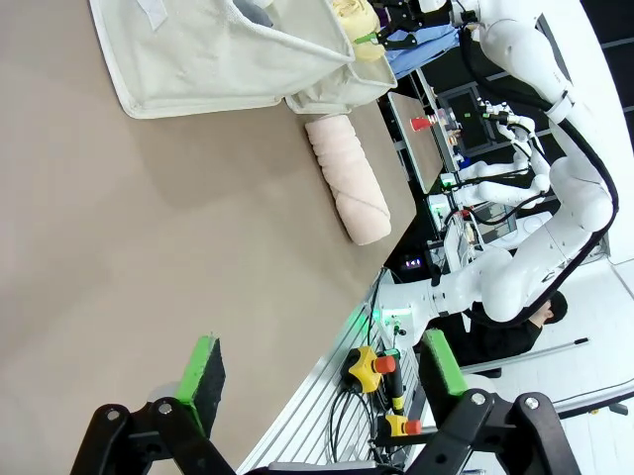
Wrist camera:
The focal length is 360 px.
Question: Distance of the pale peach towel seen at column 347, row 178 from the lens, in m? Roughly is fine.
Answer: ~0.55 meters.

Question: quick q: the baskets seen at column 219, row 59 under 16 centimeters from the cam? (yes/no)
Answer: No.

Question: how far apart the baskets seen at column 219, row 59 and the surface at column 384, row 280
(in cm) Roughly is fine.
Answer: ~89 centimeters.

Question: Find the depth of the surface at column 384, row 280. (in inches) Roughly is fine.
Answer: ~42 inches.

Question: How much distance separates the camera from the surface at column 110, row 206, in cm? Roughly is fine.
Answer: ~24 centimeters.

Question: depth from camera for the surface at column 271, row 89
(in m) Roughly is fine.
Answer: ~0.39 meters.

